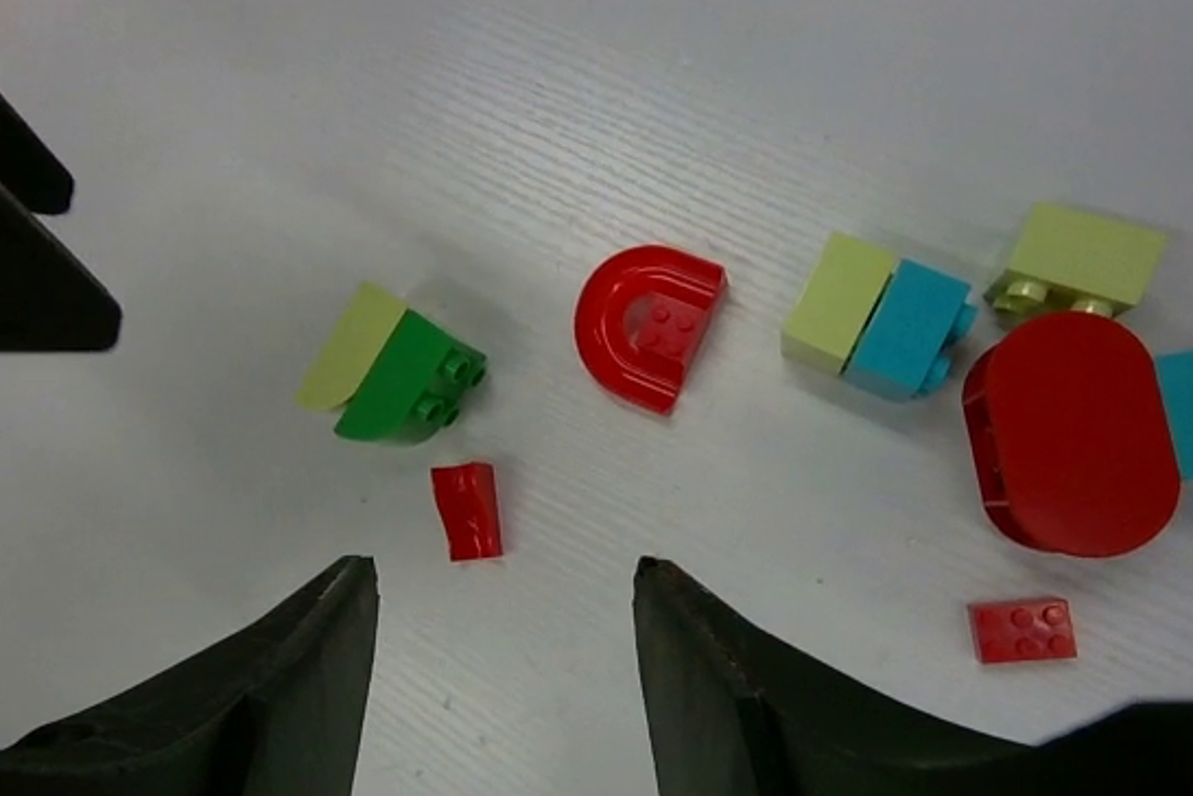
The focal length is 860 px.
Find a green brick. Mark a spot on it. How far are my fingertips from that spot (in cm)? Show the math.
Where the fingertips would meet: at (502, 576), depth ≈ 14.9 cm
Green brick: at (846, 285), depth ≈ 23.4 cm
Forward = object depth − fingertip depth = 23.4 − 14.9 = 8.5 cm
Right of the fingertips ≈ 9.4 cm
Down from the fingertips ≈ -6.7 cm
Total distance = √(forward² + right² + down²) = √(8.5² + 9.4² + (-6.7)²) = 14.3 cm
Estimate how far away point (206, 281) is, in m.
0.335
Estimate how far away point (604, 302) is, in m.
0.272
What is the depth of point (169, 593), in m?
0.332
